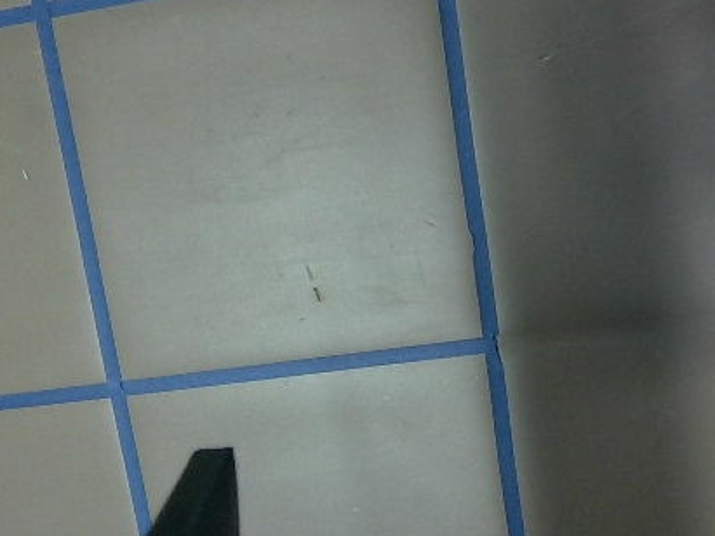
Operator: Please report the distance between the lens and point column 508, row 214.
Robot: 18.6 inches.
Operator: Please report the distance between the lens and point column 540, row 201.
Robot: 18.4 inches.
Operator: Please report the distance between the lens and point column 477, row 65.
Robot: 18.0 inches.
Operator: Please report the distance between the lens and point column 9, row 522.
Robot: 22.2 inches.
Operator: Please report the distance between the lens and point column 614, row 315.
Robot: 18.7 inches.
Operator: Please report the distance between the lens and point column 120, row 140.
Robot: 19.5 inches.
